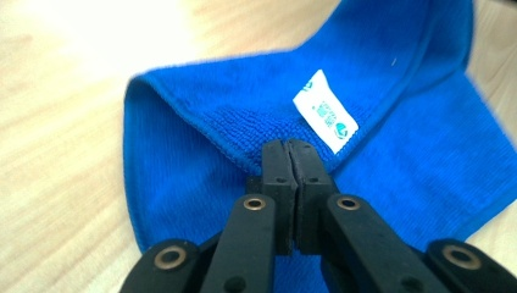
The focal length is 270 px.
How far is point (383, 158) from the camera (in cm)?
14.8
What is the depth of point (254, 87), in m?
0.160
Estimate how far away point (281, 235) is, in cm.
7.9
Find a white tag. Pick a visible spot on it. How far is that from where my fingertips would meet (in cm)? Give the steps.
Where the fingertips would meet: at (281, 164), depth: about 11.4 cm
White tag: at (329, 119), depth: about 13.6 cm
Forward = object depth - fingertip depth = 13.6 - 11.4 = 2.2 cm
Right of the fingertips: about 2.7 cm
Down from the fingertips: about -2.2 cm
Distance = sqrt(forward^2 + right^2 + down^2) = sqrt(2.2^2 + 2.7^2 + (-2.2)^2) = 4.1 cm
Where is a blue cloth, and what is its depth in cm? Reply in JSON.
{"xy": [426, 161], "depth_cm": 14.8}
